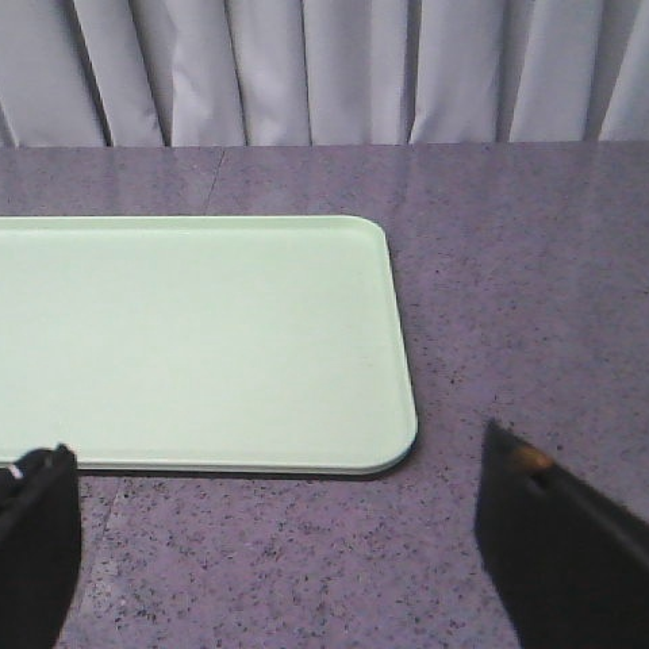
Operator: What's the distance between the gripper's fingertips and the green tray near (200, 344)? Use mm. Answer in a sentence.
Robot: From the fingertips, the distance to the green tray comes to 327 mm.
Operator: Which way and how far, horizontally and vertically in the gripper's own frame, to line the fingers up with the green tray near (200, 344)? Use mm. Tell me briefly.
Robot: It's 45 mm to the left and 106 mm down.
